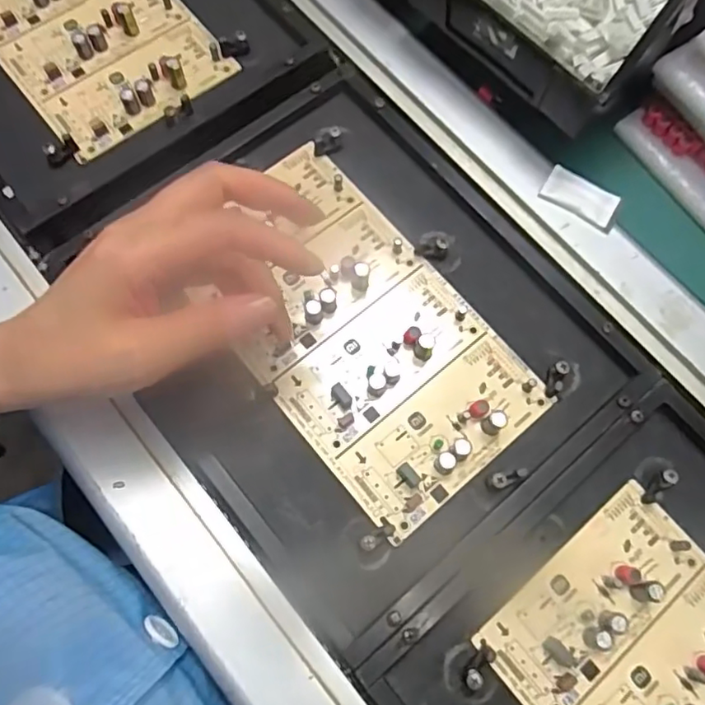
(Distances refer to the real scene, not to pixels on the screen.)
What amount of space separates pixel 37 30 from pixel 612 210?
0.394 m

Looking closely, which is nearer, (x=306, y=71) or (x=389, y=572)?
(x=389, y=572)

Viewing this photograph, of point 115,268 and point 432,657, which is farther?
point 432,657

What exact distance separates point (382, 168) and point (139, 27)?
19.7 cm

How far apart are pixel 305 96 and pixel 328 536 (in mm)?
272

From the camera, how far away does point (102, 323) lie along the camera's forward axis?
8.93 inches

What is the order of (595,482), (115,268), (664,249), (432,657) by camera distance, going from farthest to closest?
(664,249) → (595,482) → (432,657) → (115,268)

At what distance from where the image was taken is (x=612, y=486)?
1.061 feet

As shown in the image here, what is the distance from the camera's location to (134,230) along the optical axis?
0.224 metres

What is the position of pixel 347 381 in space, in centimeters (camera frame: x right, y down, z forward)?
(-0.3, 1.7, 33.7)

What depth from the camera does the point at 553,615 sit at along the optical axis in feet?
0.990

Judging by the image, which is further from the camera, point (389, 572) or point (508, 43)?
point (508, 43)

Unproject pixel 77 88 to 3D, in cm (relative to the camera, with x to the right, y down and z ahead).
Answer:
(-17.9, -17.2, 38.2)

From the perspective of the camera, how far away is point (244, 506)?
12.19 inches

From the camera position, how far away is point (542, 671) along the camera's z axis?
0.963ft

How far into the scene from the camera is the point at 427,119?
0.384m

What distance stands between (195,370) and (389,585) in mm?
153

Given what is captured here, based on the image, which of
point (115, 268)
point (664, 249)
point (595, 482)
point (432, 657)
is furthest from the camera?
point (664, 249)

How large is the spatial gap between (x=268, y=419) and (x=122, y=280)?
127 millimetres

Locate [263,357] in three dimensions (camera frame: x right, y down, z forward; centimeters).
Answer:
(-5.1, 0.3, 33.8)

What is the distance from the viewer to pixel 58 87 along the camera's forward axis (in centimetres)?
38.1

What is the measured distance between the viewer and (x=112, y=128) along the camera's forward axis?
37.6cm
